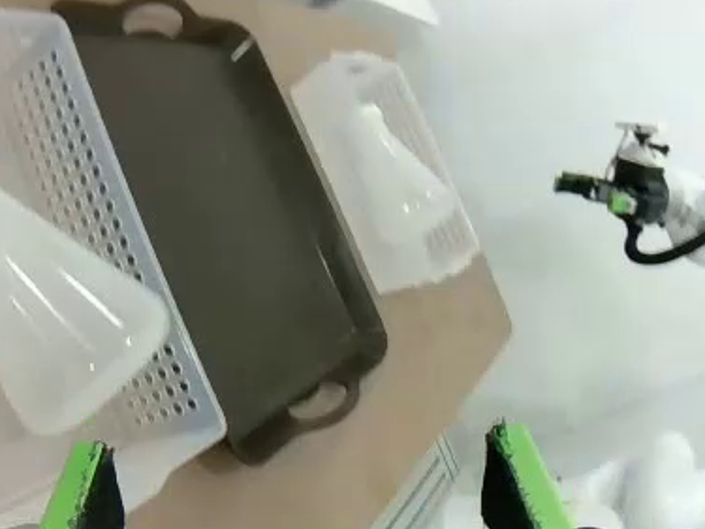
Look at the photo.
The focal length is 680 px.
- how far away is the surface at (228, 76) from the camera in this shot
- 68.5 cm
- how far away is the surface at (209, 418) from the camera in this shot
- 39.4 cm
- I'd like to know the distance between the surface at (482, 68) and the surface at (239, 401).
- 138.3 cm
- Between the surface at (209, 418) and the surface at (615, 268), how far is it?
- 140.2 cm
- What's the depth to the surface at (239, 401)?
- 53.0 cm
